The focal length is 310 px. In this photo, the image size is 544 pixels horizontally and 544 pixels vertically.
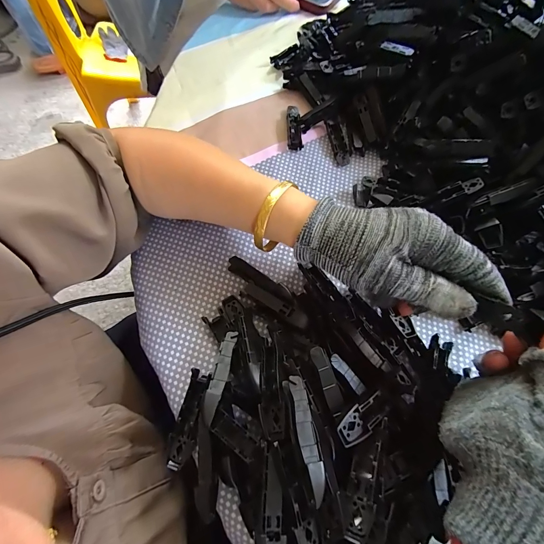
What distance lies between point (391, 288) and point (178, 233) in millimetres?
209

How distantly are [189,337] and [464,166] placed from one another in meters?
0.310

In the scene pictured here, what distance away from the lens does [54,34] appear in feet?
3.260

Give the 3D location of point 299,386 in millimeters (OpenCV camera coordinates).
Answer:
(18, 74, 201)

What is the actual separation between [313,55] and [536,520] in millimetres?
468

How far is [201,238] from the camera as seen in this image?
0.302 metres

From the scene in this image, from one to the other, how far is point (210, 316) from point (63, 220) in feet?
0.435

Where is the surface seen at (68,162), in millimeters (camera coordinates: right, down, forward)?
(-154, -83, 234)

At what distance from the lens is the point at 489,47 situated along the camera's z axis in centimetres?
29.1

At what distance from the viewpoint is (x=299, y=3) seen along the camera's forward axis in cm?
46.6

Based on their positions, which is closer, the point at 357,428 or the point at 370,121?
the point at 357,428

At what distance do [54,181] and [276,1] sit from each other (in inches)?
17.61

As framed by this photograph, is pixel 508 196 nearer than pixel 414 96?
Yes

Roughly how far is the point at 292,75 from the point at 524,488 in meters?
0.433

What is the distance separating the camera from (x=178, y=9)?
0.670 meters

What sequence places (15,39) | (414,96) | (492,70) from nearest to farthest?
(492,70) → (414,96) → (15,39)

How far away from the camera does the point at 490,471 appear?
0.163m

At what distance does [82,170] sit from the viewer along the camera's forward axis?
236mm

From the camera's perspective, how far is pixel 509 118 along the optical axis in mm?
290

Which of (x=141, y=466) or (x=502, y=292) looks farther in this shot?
(x=141, y=466)

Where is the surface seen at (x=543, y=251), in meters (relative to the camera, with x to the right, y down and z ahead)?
(0.229, -0.017, 0.260)

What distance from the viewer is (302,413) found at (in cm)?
19.3

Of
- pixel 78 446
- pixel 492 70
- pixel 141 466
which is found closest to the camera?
pixel 78 446
